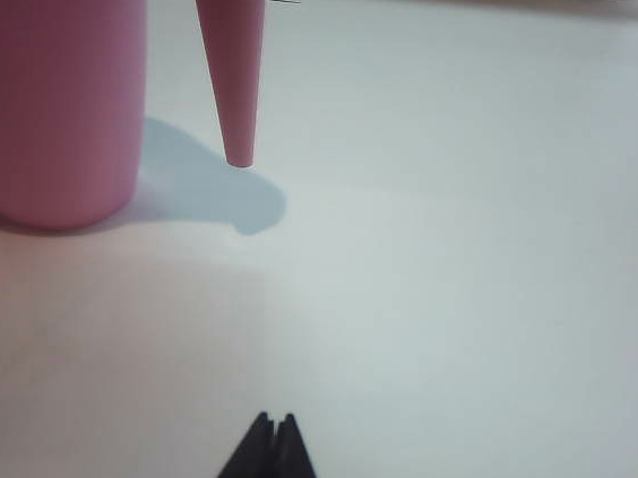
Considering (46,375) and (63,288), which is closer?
(46,375)

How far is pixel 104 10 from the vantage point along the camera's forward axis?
21.1cm

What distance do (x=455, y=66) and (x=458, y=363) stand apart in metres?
0.34

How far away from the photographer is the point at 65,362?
0.743ft

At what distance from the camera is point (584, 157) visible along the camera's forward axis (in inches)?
14.61

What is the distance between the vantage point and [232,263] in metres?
0.28

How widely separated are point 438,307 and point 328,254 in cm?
6.6

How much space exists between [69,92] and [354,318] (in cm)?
16.4

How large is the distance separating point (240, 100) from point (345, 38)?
0.33m

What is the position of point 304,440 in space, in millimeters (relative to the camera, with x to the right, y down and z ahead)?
(-6, 80, 205)

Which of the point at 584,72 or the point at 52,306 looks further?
the point at 584,72

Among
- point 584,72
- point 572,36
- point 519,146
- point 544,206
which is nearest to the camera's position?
point 544,206

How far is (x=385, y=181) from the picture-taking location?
1.108ft

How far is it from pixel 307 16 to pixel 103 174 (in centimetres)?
36.6

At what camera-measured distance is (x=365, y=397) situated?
220mm

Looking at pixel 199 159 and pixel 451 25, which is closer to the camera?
pixel 199 159

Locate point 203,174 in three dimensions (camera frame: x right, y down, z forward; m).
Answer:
(-0.075, -0.042, 0.334)

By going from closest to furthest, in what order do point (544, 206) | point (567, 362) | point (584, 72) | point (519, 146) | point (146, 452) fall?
point (146, 452), point (567, 362), point (544, 206), point (519, 146), point (584, 72)

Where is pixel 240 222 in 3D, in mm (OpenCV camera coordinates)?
(-46, -10, 301)

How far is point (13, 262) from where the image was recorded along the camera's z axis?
10.58 inches

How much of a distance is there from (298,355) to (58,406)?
100mm

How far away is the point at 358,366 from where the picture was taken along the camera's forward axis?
23.1 cm

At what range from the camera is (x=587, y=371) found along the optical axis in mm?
235
